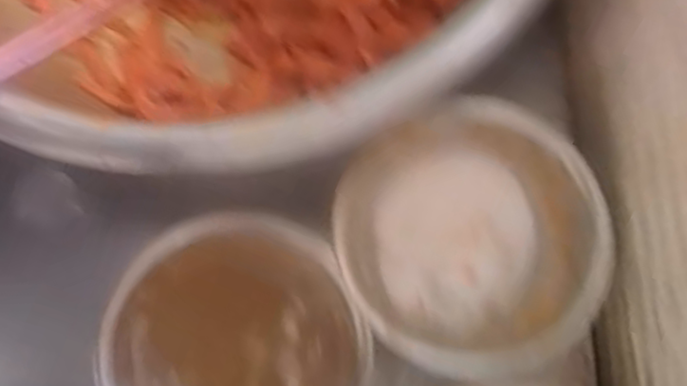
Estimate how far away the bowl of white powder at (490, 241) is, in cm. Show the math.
Endpoints: (472, 97), (472, 382)
Physical size ≈ 20.9 cm
Size in pixels = 382 - 97 = 285 px
Focal length ≈ 720 px
Distance from the camera = focal length · physical size / size in pixels = 720 · 20.9 / 285 = 52.8 cm
